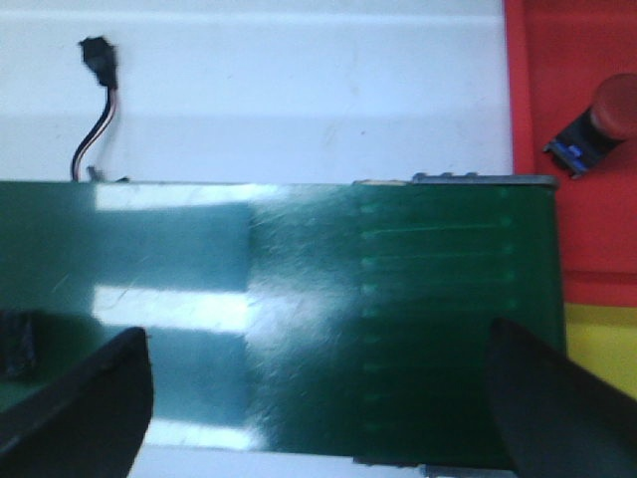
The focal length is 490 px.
depth from camera for the red button at 596,123
(Unit: millimetres) Format: JSON
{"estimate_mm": 272}
Distance from camera to the point at 315,118 minus distance to the point at 213,299: what is it in millimetres? Format: JSON
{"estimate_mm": 90}
farther from camera: the point at 373,269 than the red tray at 607,219? Format: JSON
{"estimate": false}
whats closer to the camera the point at 442,303 or the yellow tray at 602,350
Format: JSON
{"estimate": "point at 442,303"}
In the actual world, the red tray at 607,219 is how far from the red button at 596,123 in millimetres? Format: JSON
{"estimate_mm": 83}
